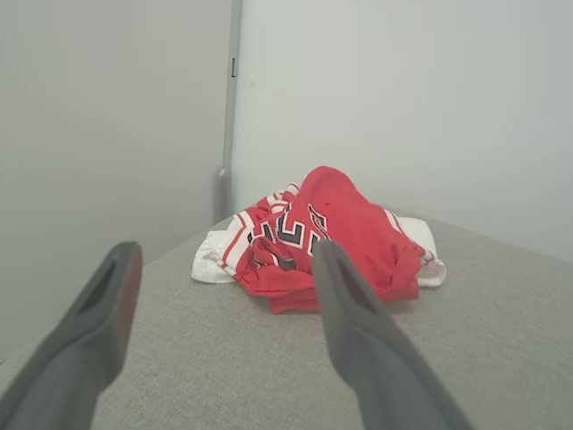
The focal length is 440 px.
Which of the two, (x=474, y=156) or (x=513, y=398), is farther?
(x=474, y=156)

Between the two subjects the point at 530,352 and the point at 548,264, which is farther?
the point at 548,264

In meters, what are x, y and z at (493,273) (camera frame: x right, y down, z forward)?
(0.192, 0.054, 0.419)

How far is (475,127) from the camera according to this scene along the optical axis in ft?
2.280

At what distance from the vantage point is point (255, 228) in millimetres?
366

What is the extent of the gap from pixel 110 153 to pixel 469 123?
0.551 metres

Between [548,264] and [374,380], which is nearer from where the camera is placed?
[374,380]

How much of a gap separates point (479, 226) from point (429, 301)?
424 mm

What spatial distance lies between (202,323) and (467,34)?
0.579 metres

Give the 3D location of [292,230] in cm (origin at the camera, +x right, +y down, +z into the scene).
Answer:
(0.5, 1.2, 34.8)

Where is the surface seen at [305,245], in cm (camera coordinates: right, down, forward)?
(1.5, 2.3, 33.9)

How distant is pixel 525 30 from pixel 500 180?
21.6 cm

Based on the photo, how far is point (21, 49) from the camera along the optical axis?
471 mm

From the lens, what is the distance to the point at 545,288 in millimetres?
403

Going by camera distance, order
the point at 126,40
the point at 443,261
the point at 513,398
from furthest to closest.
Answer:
the point at 126,40 > the point at 443,261 > the point at 513,398

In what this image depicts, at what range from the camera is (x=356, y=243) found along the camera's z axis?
35.7 centimetres

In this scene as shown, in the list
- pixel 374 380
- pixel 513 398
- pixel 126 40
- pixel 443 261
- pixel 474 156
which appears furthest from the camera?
pixel 474 156

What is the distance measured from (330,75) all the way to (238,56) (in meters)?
0.199

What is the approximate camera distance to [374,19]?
0.710m

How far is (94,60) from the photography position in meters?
0.566

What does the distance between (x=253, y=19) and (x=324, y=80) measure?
0.594 ft

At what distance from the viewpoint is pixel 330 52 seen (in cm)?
76.4

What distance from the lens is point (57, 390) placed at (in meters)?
0.064
